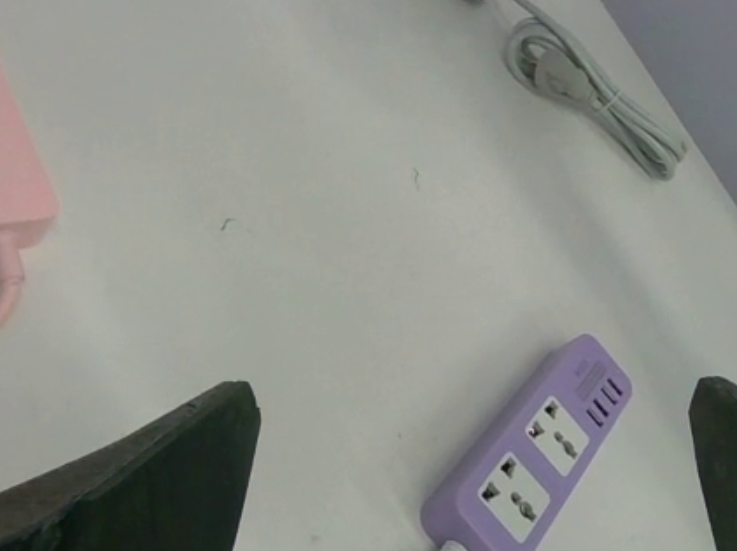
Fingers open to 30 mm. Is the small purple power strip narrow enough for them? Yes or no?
No.

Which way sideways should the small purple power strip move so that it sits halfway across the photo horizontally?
left

